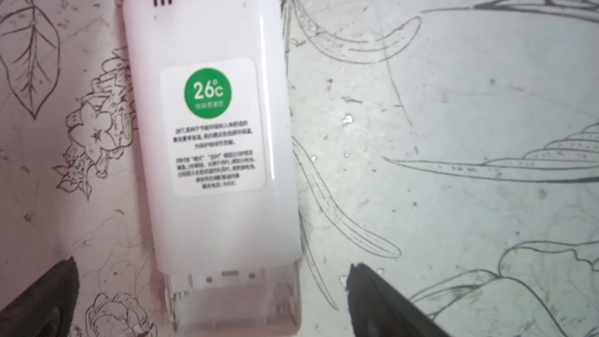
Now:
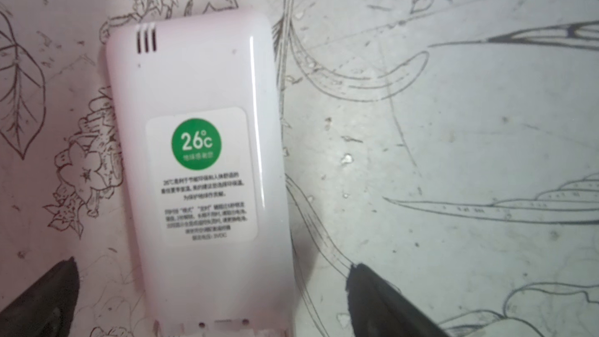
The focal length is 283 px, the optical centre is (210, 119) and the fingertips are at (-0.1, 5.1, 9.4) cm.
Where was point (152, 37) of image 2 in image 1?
out of view
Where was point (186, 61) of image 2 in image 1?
[200, 14]
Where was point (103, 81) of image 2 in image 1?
[116, 42]
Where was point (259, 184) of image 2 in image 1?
[267, 133]
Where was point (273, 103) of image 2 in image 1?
[280, 56]
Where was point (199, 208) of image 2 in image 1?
[210, 157]
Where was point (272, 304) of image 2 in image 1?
[279, 254]
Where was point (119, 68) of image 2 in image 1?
[135, 22]
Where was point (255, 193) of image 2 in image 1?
[263, 142]
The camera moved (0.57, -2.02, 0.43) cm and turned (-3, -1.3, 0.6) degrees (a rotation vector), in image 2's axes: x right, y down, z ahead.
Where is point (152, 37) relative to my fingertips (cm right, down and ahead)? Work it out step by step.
Match in image 1: out of view, so can't triangulate
Estimated depth ≈ 8.8 cm
Right of the camera = (x − centre x) × depth / focal length = (152 − 210) × 8.8 / 283 = -1.8 cm
Down from the camera = (y − centre y) × depth / focal length = (37 − 119) × 8.8 / 283 = -2.5 cm
Offset = (right, down, depth) − fingertips = (-1.8, -2.5, 8.8) − (-0.1, 5.1, 9.4) = (-1.7, -7.6, -0.6) cm
Between the fingers? no
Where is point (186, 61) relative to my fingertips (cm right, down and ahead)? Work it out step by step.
Match in image 1: (200, 14)
Lens distortion: small
Without the rotation = (200, 14) rotated by (3, 1.3, -0.6) degrees = (205, -3)
Disparity in y = -3 − 61 = -64 px
Pixels from centre = -3 − 119 = -122 px
Depth = (focal length × move down − pixels from centre × move ahead) / disparity = (283 × (-2.02) − (-122) × 0.43) / (-64) = (-571.66 − (-52.46)) / (-64) = -519.2 / (-64) = 8.1 cm
Right of the camera = (x − centre x) × depth / focal length = (186 − 210) × 8.1 / 283 = -0.7 cm
Down from the camera = (y − centre y) × depth / focal length = (61 − 119) × 8.1 / 283 = -1.7 cm
Offset = (right, down, depth) − fingertips = (-0.7, -1.7, 8.1) − (-0.1, 5.1, 9.4) = (-0.6, -6.8, -1.3) cm
Between the fingers? no
